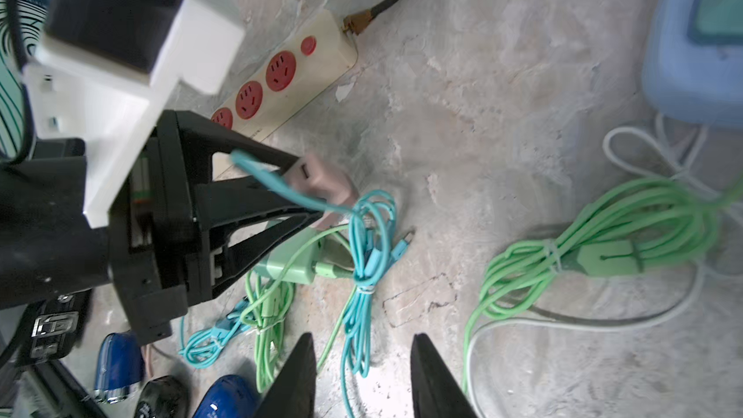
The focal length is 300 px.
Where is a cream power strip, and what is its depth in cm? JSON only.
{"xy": [317, 55], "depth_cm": 26.1}
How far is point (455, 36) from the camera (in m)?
0.232
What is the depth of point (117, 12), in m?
0.086
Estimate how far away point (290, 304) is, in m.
0.261
